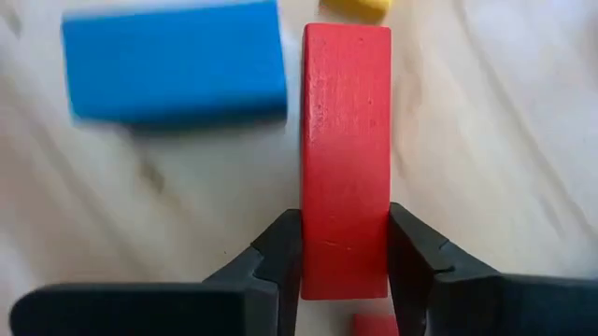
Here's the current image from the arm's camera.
To grasp the red block at x=346, y=141, the gripper must open about 2.7 centimetres.
The span of the red block at x=346, y=141 along its longest direction is 8.6 centimetres.
Looking through the camera, the red block at x=346, y=141 is about 9.5 centimetres away.
From the viewpoint of this photo, the blue block at x=171, y=66 is 8.4 centimetres away.
